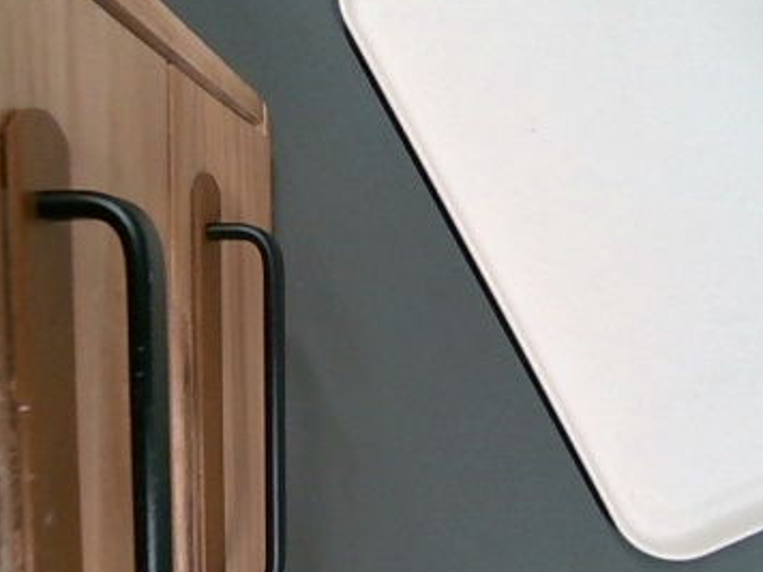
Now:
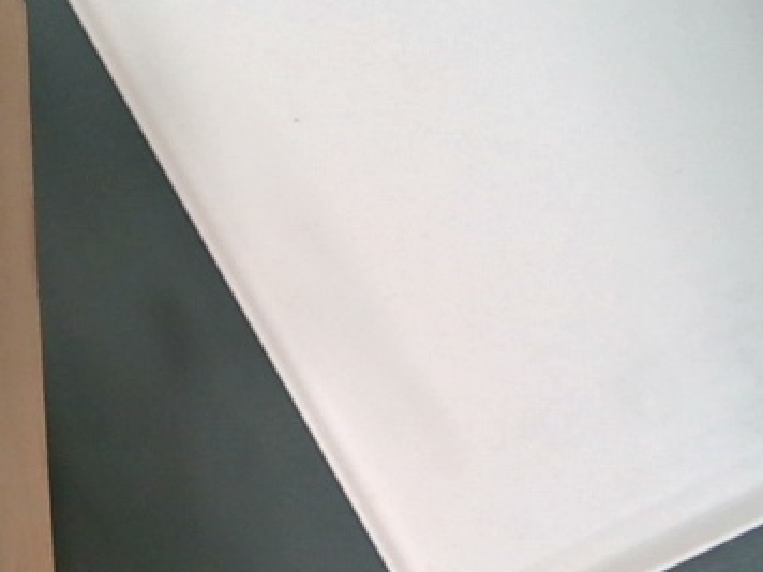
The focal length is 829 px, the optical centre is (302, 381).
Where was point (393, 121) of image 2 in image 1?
[615, 131]
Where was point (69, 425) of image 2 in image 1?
[333, 374]
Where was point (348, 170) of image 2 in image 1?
[576, 170]
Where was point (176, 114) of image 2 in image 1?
[435, 124]
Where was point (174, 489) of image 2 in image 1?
[419, 428]
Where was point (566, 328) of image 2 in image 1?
[755, 300]
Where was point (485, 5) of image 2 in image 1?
[696, 39]
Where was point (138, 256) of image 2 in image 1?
[397, 238]
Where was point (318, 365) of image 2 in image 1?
[545, 327]
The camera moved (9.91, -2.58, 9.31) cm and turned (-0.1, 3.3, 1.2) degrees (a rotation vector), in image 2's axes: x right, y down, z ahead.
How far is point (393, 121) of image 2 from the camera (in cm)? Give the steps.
Match in image 1: (615, 131)
Lens distortion: small
Without the rotation = (615, 131) rotated by (0.1, -3.3, -1.2) degrees = (557, 128)
Parallax in x = 557 - 393 = 164 px
Pixels from centre = 557 - 302 = 255 px
Depth = (focal length * move right - pixels from centre * move ahead) / parallax = (829 * 9.91 - 255 * 9.31) / 164 = (8215.39 - 2374.05) / 164 = 5841.34 / 164 = 35.6 cm
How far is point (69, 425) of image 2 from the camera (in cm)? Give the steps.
Match in image 1: (333, 374)
Lens distortion: small
Without the rotation = (333, 374) rotated by (0.1, -3.3, -1.2) degrees = (285, 372)
Parallax in x = 285 - 69 = 216 px
Pixels from centre = 285 - 302 = -17 px
Depth = (focal length * move right - pixels from centre * move ahead) / parallax = (829 * 9.91 - (-17) * 9.31) / 216 = (8215.39 - (-158.27)) / 216 = 8373.66 / 216 = 38.8 cm
